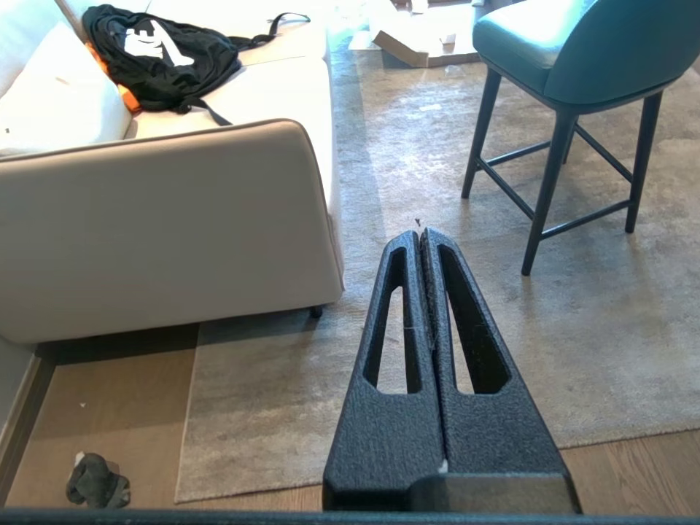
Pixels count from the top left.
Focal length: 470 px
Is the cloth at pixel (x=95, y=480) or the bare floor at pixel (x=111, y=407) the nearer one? cloth
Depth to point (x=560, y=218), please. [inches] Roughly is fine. 57
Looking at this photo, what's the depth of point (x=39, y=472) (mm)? 1170
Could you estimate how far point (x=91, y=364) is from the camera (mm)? 1344
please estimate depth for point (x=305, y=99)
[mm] 1306
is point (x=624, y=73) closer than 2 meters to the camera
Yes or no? yes
